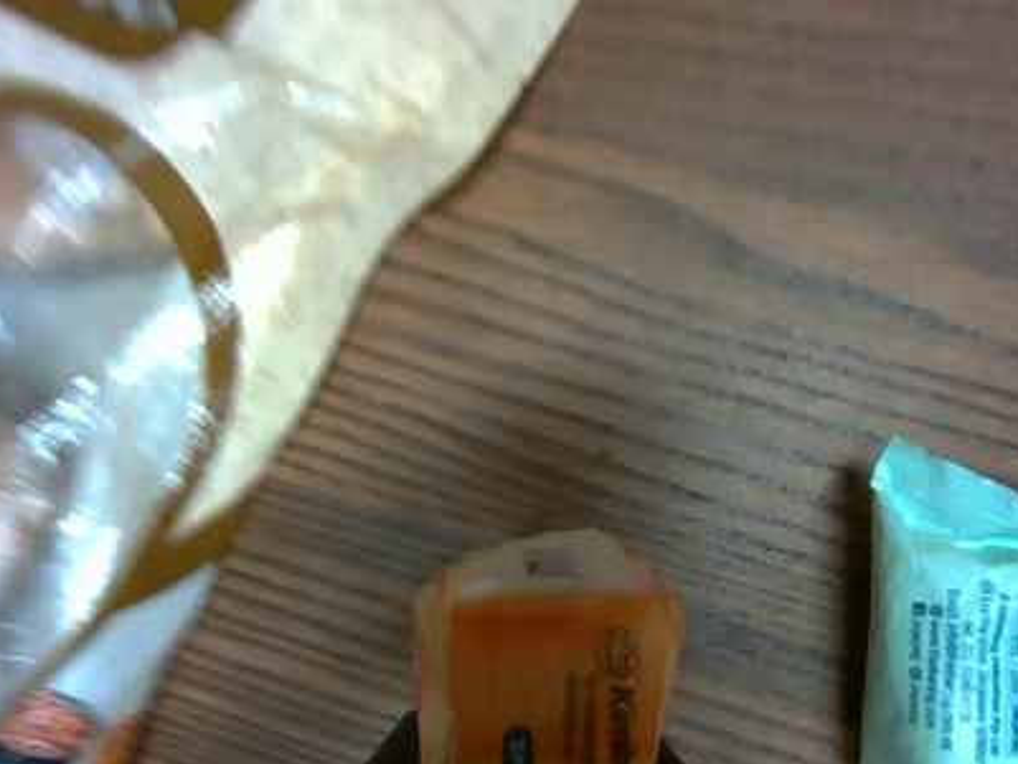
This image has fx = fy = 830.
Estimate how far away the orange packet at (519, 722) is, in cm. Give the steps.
Physical size ≈ 2.1 cm
Edges: (420, 722), (661, 722)
Size in pixels = 661 - 420 = 241 px
Depth = focal length * physical size / size in pixels = 830 * 2.1 / 241 = 7.2 cm
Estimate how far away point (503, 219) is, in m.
0.145
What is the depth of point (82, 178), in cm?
11.8
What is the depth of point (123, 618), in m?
0.131
